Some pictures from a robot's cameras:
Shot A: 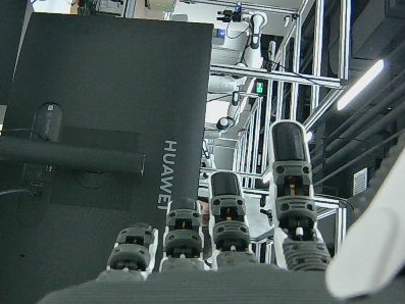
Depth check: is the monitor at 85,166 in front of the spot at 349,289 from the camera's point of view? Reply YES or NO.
NO
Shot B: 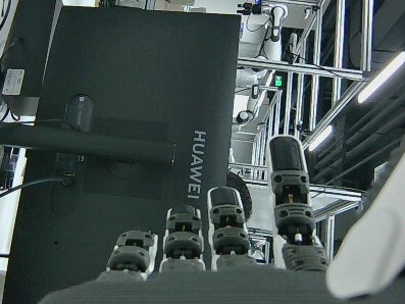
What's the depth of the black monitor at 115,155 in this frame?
65 centimetres
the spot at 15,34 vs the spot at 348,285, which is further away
the spot at 15,34
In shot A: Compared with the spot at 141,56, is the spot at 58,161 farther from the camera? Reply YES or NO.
NO
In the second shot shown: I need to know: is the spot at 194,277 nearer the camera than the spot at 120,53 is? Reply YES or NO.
YES
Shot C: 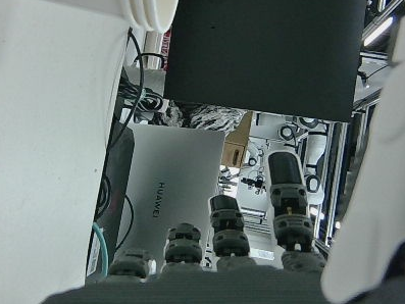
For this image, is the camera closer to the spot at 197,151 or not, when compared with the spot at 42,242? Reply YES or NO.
NO
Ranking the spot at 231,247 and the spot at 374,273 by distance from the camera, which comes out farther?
the spot at 231,247
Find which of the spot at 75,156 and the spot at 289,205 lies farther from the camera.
the spot at 75,156
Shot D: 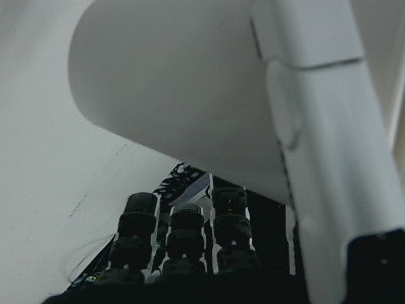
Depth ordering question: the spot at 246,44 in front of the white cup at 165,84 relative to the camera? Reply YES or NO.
YES
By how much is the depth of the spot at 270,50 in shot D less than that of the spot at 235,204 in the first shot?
17 centimetres
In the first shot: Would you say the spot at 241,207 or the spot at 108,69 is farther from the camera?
the spot at 108,69
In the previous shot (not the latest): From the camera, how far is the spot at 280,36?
78 centimetres
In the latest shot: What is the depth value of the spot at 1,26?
42 centimetres
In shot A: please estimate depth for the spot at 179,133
73 centimetres
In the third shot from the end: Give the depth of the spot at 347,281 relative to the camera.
9 centimetres
